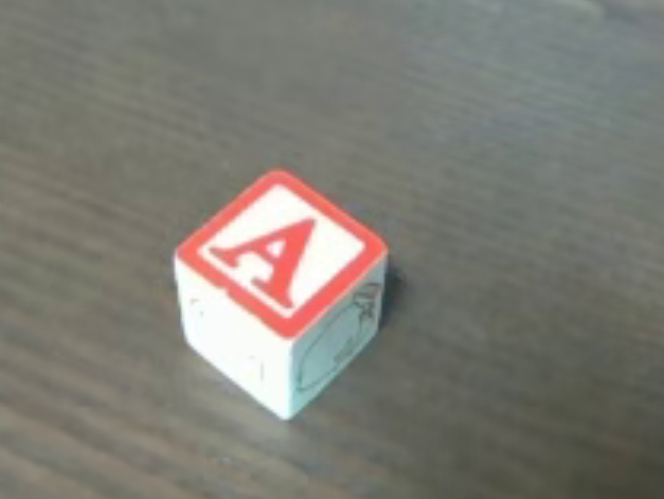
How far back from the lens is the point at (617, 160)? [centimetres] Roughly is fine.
26 cm.
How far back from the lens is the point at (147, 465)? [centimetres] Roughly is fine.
20 cm.
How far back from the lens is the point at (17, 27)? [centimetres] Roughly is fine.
28 cm.
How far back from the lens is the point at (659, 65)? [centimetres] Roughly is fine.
28 cm.
